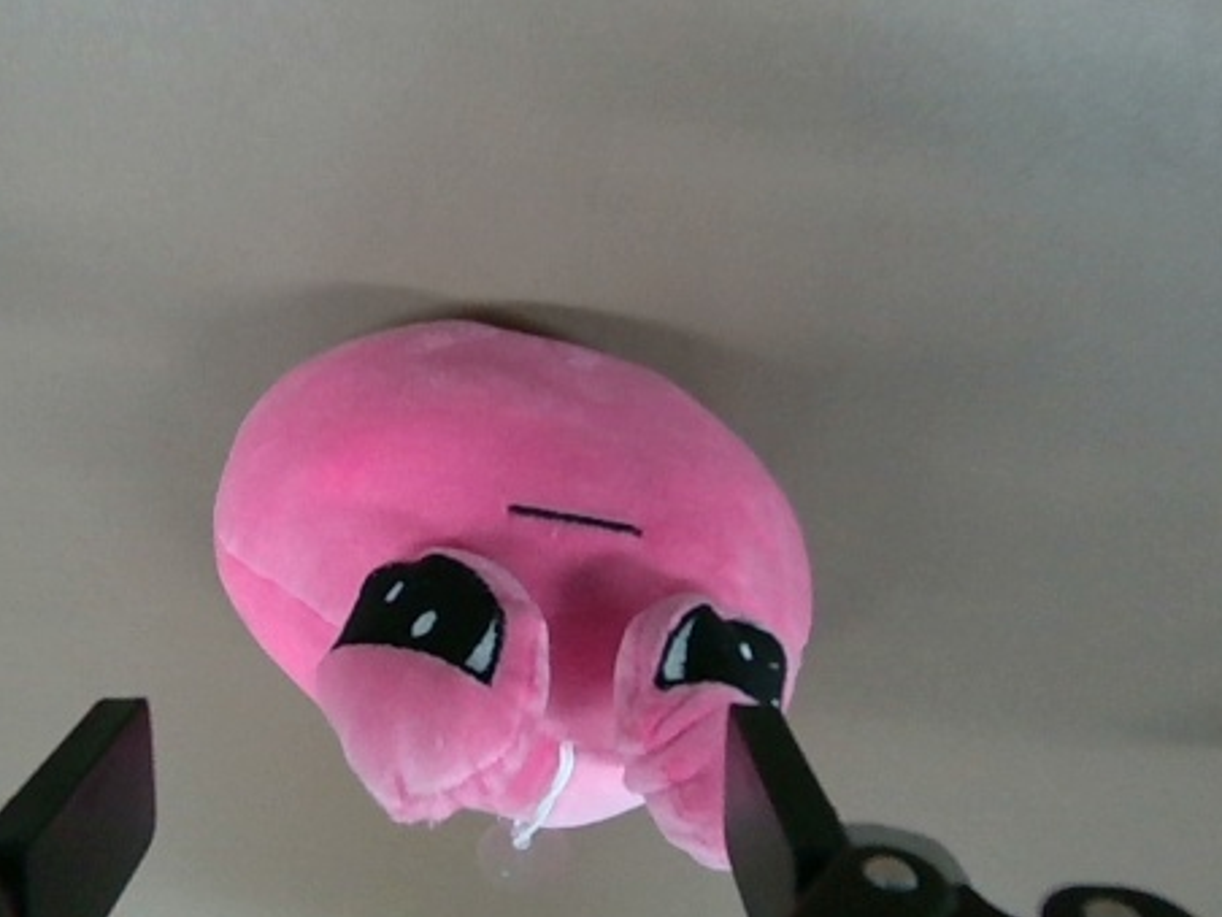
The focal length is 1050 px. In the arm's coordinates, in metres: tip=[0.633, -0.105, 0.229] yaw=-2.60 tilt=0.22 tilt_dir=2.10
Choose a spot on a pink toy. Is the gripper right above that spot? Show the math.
Pink toy: pixel (523, 566)
Going straight down, the gripper lands at: (463, 488)
Error right in the picture ≈ 0.015 m
Error up in the picture ≈ -0.016 m
Picture right, in the arm's axes = (cos(yaw), sin(yaw)) = (cos(-2.60), sin(-2.60)) = (-0.857, -0.516)
Picture up, in the arm's axes = (-sin(yaw), cos(yaw)) = (0.516, -0.857)
Move = error right · picture right + error up · picture up = 0.015 · (-0.857, -0.516) + (-0.016) · (0.516, -0.857) = (-0.021, 0.006) m
Target = tip + move = (0.633, -0.105) + (-0.021, 0.006) = (0.612, -0.099) m
Length of the move = √((-0.021)² + 0.006²) = 0.022 m
Lined up (within 0.02 m)? 0.022 ≥ 0.02, so no
